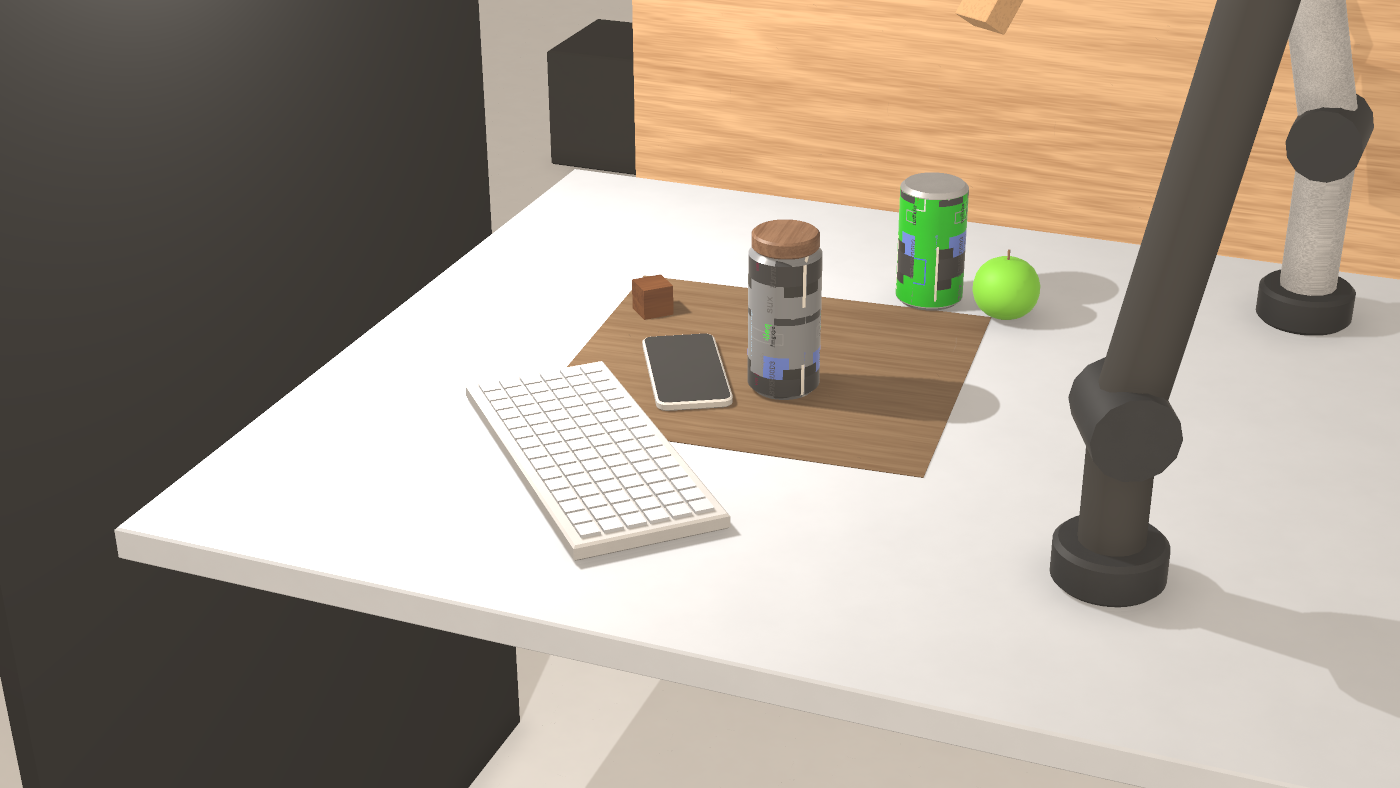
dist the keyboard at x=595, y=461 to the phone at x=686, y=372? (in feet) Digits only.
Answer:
0.6
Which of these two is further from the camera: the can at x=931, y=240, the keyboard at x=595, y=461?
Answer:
can
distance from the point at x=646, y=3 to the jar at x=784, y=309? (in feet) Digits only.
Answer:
2.6
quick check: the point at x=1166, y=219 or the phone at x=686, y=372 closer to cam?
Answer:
point at x=1166, y=219
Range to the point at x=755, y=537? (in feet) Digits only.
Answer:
5.0
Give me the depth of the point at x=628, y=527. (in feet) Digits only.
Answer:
4.9
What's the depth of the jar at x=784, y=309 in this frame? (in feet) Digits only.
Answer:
5.5
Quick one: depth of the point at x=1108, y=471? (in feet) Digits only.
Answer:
4.5
